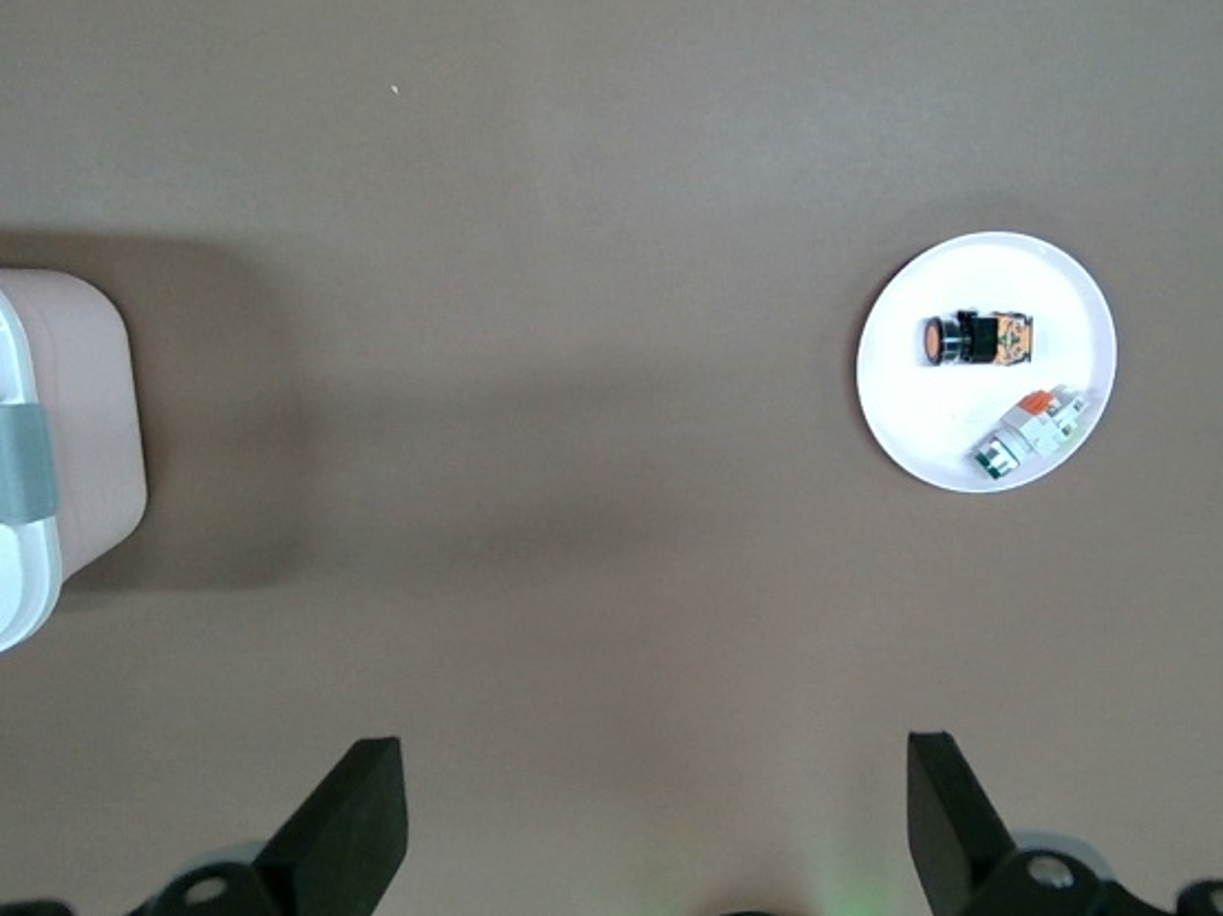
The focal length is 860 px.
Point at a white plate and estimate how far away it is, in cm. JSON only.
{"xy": [930, 413], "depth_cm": 62.2}
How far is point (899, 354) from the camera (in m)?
0.611
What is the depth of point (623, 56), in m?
0.563
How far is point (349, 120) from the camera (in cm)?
56.6
